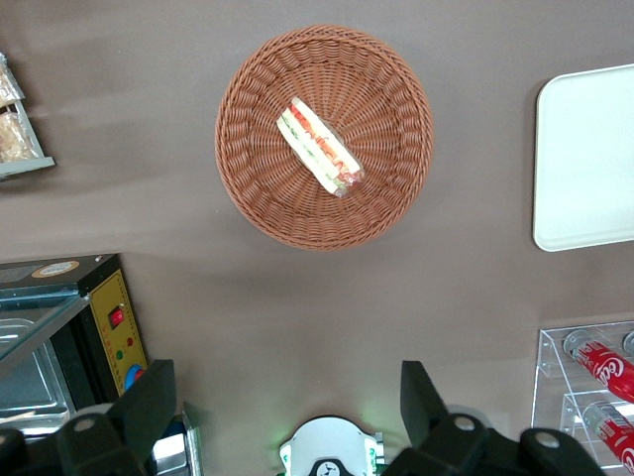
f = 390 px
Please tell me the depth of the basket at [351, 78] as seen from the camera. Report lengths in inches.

20.8

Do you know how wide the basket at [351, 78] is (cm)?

29.2

